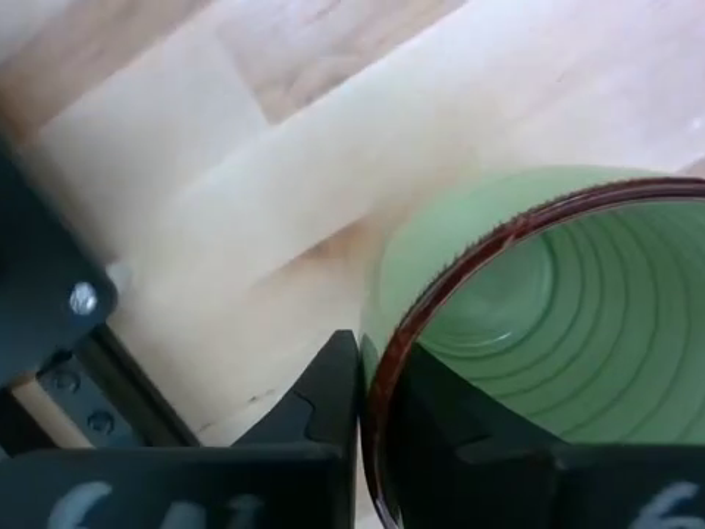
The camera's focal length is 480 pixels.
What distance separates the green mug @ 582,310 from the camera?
roughly 14.2cm
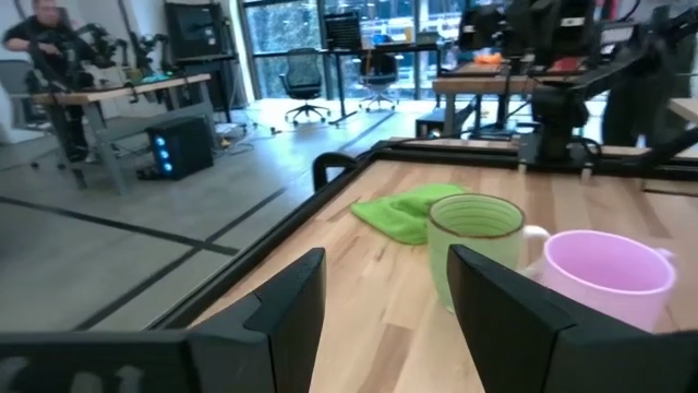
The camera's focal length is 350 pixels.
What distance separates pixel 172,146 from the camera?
roughly 318.0cm
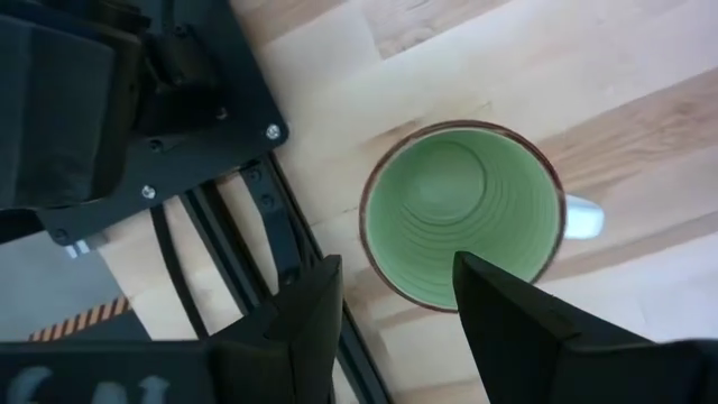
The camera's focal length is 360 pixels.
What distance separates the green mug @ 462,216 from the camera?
roughly 25.6cm
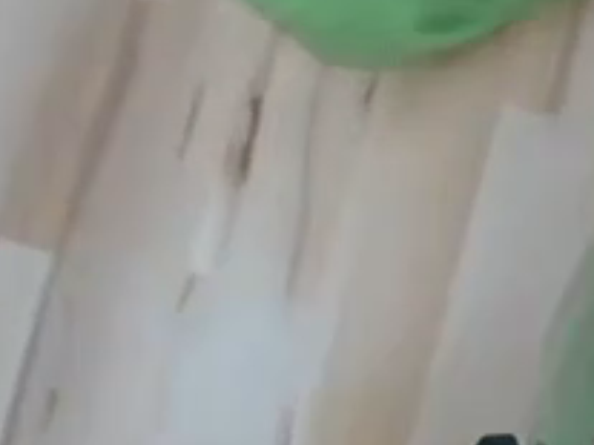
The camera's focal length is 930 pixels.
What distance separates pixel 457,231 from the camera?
roughly 31.7cm
